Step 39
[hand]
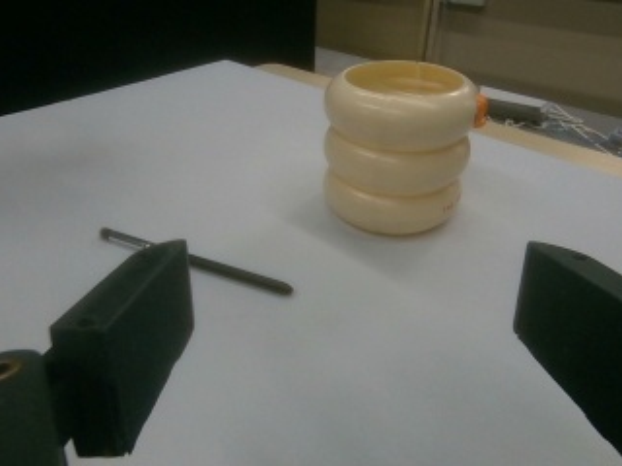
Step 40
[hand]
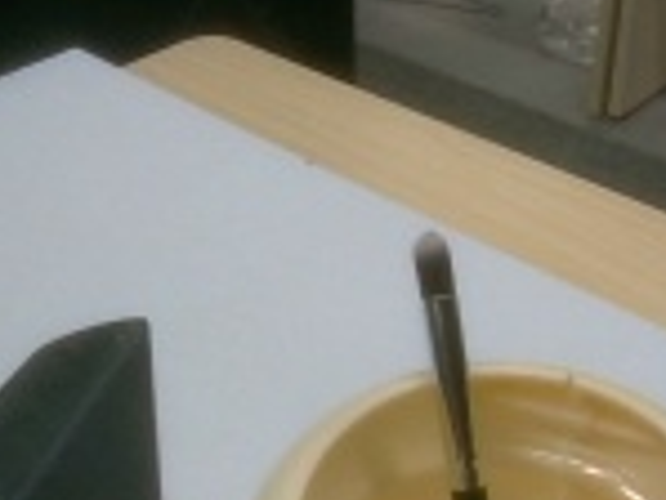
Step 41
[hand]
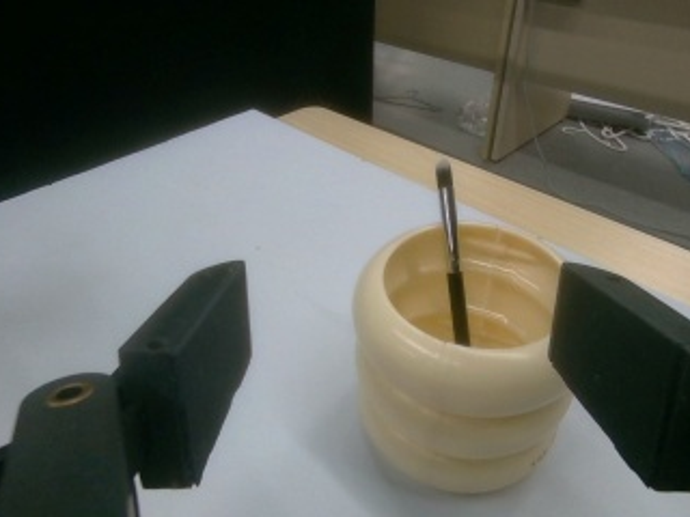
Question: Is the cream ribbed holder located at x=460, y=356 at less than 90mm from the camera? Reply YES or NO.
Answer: NO.

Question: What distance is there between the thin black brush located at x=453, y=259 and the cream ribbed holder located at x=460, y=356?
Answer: Around 63mm.

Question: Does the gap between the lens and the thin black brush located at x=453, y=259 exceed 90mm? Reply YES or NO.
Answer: YES.

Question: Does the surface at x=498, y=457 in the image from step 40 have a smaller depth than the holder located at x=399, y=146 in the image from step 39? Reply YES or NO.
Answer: YES.

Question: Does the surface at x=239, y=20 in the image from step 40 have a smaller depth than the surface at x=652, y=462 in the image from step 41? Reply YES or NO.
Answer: NO.

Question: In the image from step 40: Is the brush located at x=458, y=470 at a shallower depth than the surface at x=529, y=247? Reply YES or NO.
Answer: YES.

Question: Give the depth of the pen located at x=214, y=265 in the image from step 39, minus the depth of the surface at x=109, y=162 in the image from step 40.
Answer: -199mm.

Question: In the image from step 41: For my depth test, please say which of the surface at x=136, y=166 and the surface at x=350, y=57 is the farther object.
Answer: The surface at x=350, y=57.

